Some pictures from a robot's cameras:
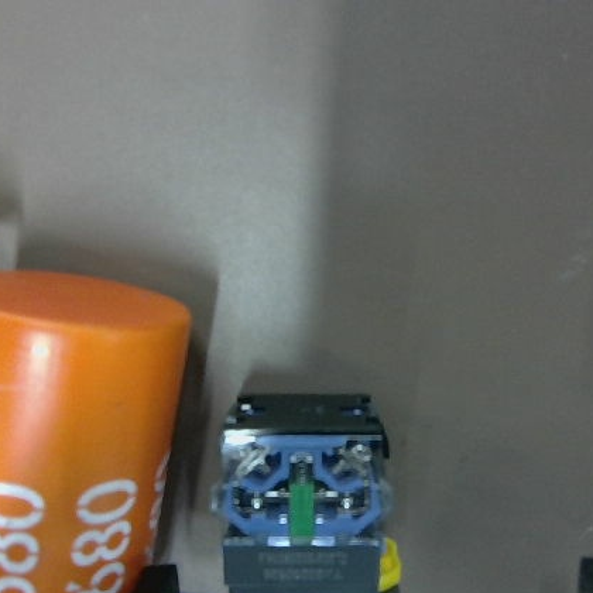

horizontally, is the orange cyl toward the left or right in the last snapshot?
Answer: Left
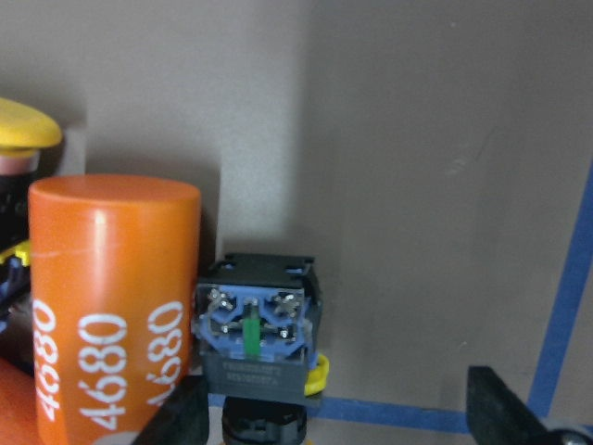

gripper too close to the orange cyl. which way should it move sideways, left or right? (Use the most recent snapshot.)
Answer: Right
